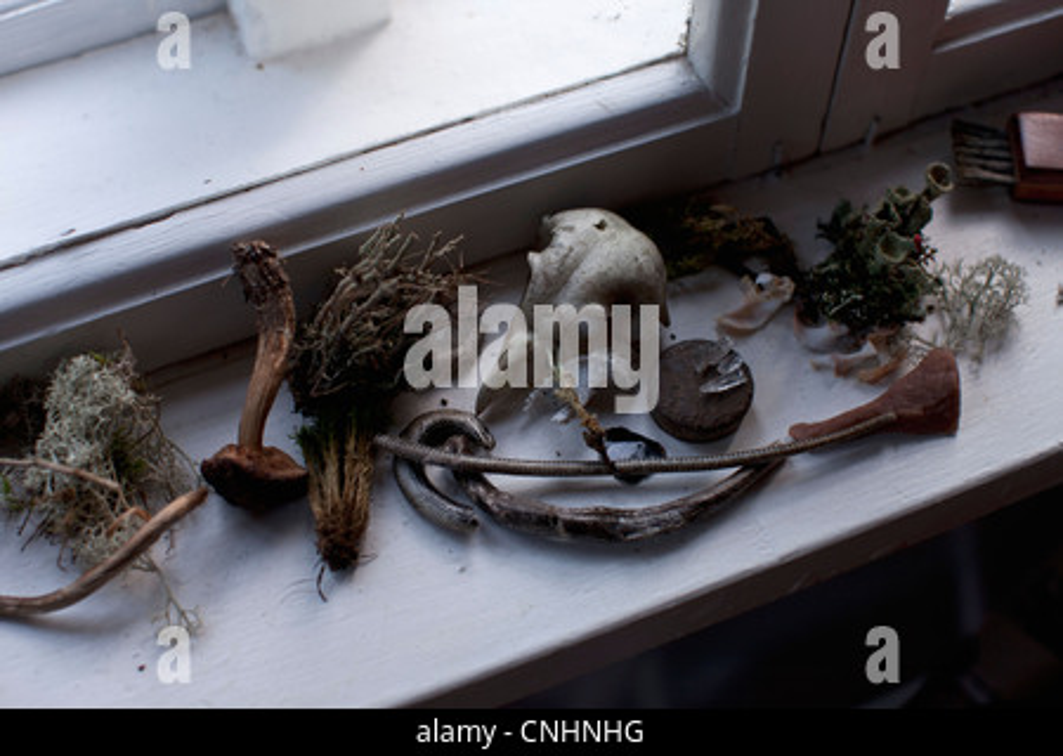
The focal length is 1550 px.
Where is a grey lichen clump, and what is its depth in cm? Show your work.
Location: (877, 261)
Edges: (818, 322), (946, 166)
Apparent size = sqrt((946 - 818)^2 + (322 - 166)^2) = 202 px
Real size: about 6.3 cm
Depth = focal length * real size / apparent size = 1550 * 6.3 / 202 = 48.3 cm
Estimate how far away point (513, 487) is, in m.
0.472
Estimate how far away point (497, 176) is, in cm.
49.0
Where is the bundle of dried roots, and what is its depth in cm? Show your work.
Location: (360, 374)
Edges: (324, 563), (398, 223)
Apparent size = sqrt((398 - 324)^2 + (563 - 223)^2) = 348 px
Real size: about 10.5 cm
Depth = focal length * real size / apparent size = 1550 * 10.5 / 348 = 46.8 cm
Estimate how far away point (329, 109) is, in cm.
49.8
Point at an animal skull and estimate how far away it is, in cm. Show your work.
Location: (591, 270)
Edges: (478, 395), (650, 239)
Apparent size = sqrt((650 - 478)^2 + (395 - 239)^2) = 232 px
Real size: about 7.1 cm
Depth = focal length * real size / apparent size = 1550 * 7.1 / 232 = 47.4 cm
